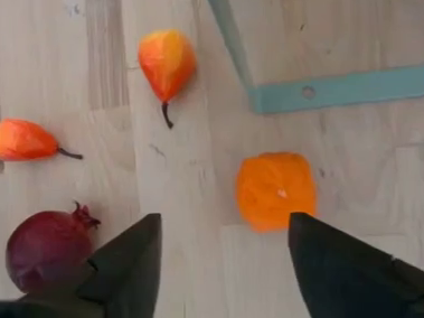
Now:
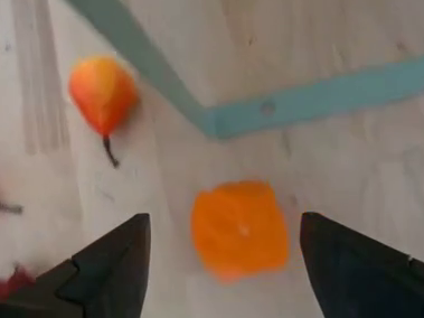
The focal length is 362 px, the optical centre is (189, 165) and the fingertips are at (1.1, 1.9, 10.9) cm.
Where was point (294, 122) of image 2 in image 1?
[331, 107]
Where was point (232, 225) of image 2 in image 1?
[272, 188]
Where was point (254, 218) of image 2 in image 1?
[291, 184]
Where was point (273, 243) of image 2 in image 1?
[306, 206]
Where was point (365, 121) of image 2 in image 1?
[392, 111]
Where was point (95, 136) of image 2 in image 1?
[155, 99]
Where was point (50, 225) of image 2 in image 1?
[107, 173]
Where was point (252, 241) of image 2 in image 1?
[289, 202]
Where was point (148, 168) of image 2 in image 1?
[199, 132]
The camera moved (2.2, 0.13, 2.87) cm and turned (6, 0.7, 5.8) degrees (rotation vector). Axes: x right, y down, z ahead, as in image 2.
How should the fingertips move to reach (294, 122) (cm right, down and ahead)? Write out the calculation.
Match in image 1: (331, 107)
Lens distortion: small
With the camera's turn undone = (331, 107) rotated by (-6, -0.7, -5.8) degrees = (320, 132)
Disparity in x = 320 - 294 = 26 px
Pixels from centre = 320 - 189 = 131 px
Depth = (focal length × move right - pixels from centre × move ahead) / disparity = (362 × 2.2 - 131 × 2.87) / 26 = (796.4 - 375.97) / 26 = 420.43 / 26 = 16.2 cm
Right of the camera = (x - centre x) × depth / focal length = (294 - 189) × 16.2 / 362 = 4.7 cm
Down from the camera = (y - centre y) × depth / focal length = (122 - 165) × 16.2 / 362 = -1.9 cm
Offset = (right, down, depth) - fingertips = (4.7, -1.9, 16.2) - (1.1, 1.9, 10.9) = (3.6, -3.8, 5.3) cm
Between the fingers? no
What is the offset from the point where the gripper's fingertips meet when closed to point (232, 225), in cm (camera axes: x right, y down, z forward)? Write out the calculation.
Match in image 1: (272, 188)
Lens distortion: small
With the camera's turn undone = (272, 188) rotated by (-6, -0.7, -5.8) degrees = (272, 218)
Disparity in x = 272 - 232 = 40 px
Pixels from centre = 272 - 189 = 83 px
Depth = (focal length × move right - pixels from centre × move ahead) / disparity = (362 × 2.2 - 83 × 2.87) / 40 = (796.4 - 238.21) / 40 = 558.19 / 40 = 14.0 cm
Right of the camera = (x - centre x) × depth / focal length = (232 - 189) × 14.0 / 362 = 1.7 cm
Down from the camera = (y - centre y) × depth / focal length = (225 - 165) × 14.0 / 362 = 2.3 cm
Offset = (right, down, depth) - fingertips = (1.7, 2.3, 14.0) - (1.1, 1.9, 10.9) = (0.6, 0.4, 3.1) cm
Between the fingers? no
